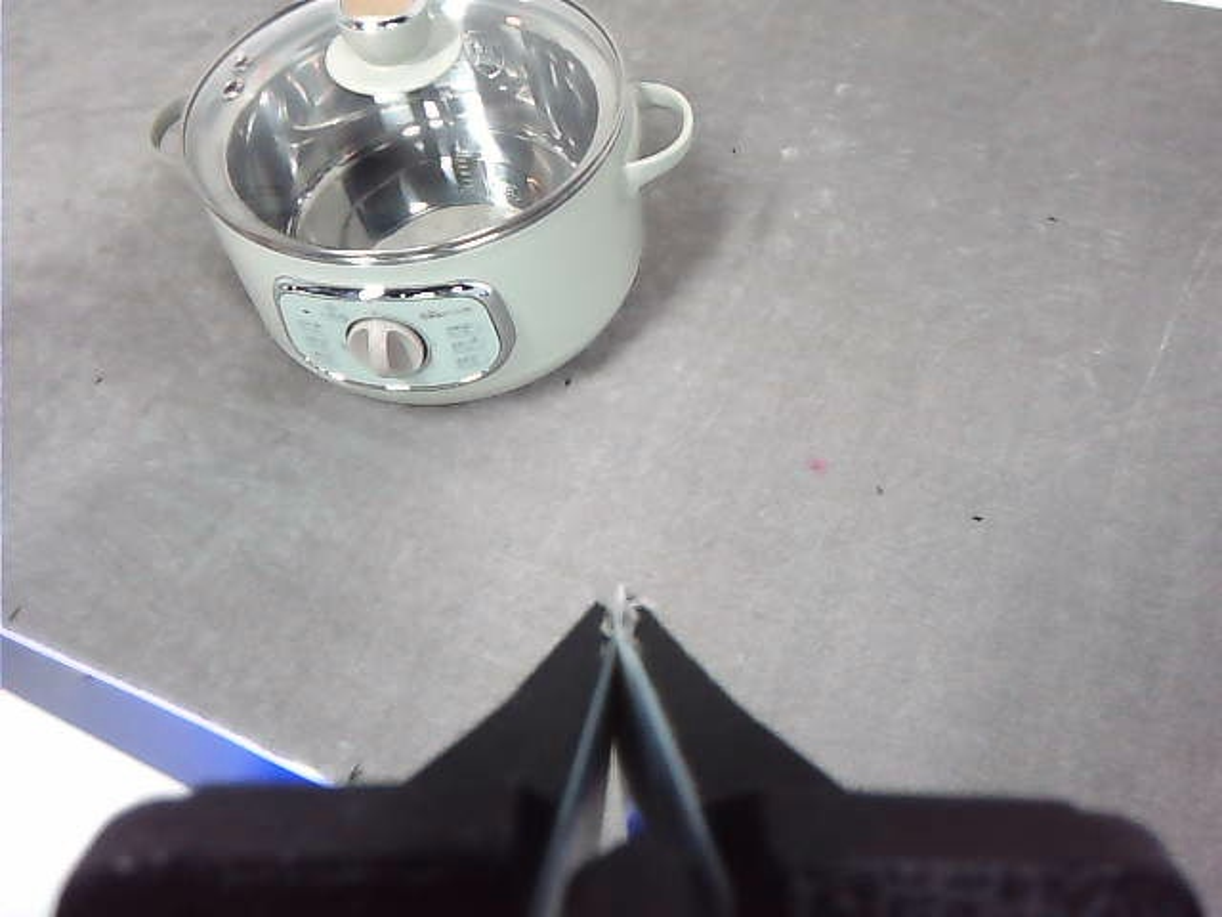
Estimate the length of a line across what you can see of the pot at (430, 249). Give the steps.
True size ~ 23.3 cm
Edges: (249, 293), (622, 65)
Size in pixels = sqrt((622 - 249)**2 + (293 - 65)**2) = 437 px
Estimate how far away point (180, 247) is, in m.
0.606
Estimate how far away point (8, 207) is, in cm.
63.4
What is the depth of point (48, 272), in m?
0.598
